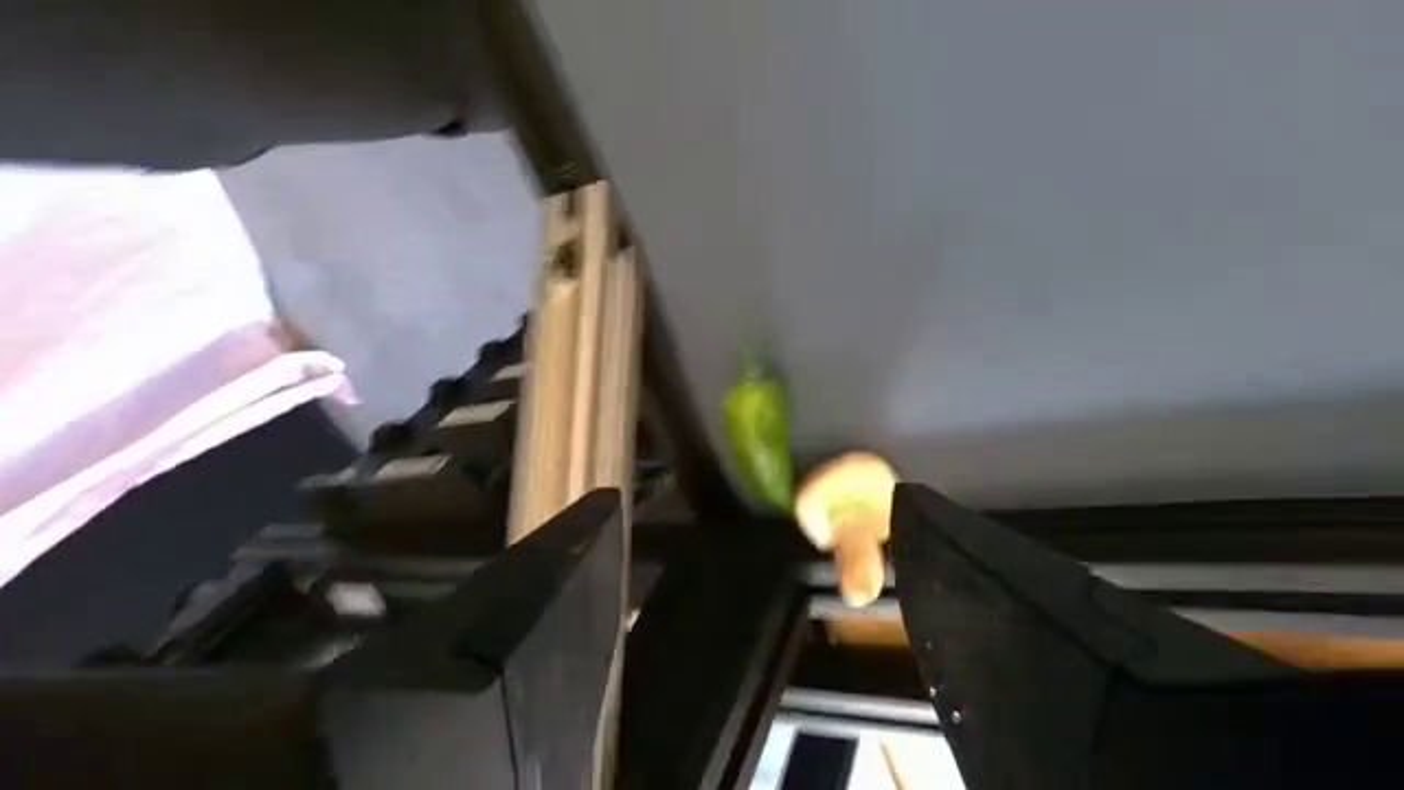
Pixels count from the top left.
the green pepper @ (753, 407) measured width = 17 millimeters.
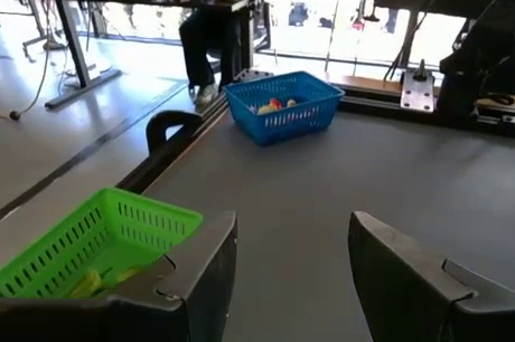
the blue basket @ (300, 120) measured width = 164 millimeters.
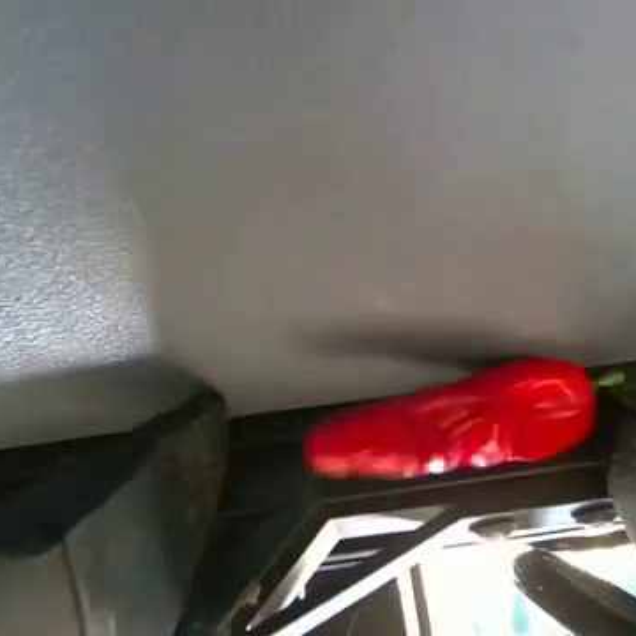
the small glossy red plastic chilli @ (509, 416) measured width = 14 millimeters.
